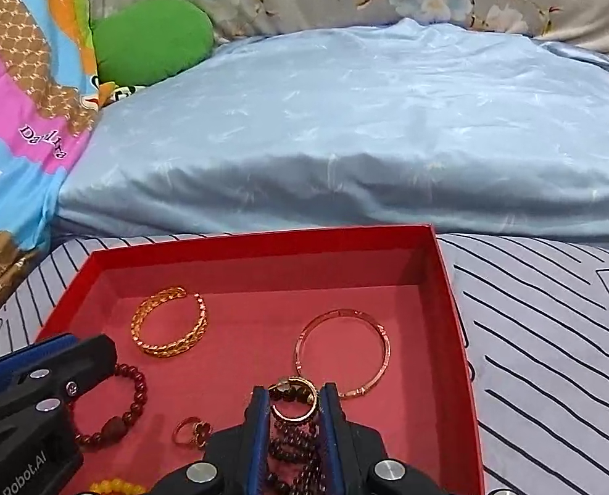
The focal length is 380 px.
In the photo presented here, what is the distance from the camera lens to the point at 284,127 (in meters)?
0.42

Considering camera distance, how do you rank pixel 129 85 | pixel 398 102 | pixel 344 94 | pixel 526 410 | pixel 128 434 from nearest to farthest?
pixel 526 410 < pixel 128 434 < pixel 398 102 < pixel 344 94 < pixel 129 85

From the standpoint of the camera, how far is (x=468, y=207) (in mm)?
334

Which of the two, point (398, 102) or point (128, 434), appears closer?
point (128, 434)

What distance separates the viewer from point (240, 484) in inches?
2.74

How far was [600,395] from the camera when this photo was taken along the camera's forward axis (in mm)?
158

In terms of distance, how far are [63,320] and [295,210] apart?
23.8 cm

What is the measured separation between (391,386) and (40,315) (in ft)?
1.02

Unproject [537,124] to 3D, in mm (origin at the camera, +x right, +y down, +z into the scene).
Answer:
(278, -159, 384)

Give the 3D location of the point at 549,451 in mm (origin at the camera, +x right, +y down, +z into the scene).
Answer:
(125, 96, 142)

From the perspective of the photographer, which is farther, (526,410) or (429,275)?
(429,275)

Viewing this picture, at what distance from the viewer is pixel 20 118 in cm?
47.2

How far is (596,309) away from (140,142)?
533 millimetres

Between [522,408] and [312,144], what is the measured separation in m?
0.30

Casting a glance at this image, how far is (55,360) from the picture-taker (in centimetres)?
10.8

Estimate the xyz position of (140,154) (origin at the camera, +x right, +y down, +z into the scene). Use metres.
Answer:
(-0.201, -0.121, 0.438)

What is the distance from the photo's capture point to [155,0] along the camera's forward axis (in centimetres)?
86.8

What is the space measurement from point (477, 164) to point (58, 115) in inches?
25.14

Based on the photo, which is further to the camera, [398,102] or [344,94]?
[344,94]

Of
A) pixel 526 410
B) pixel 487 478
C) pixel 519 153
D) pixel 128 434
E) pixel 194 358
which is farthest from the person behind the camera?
pixel 519 153

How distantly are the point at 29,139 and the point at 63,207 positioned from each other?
184 millimetres

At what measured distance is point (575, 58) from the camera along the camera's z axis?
0.74 meters

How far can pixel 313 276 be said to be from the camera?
0.828ft
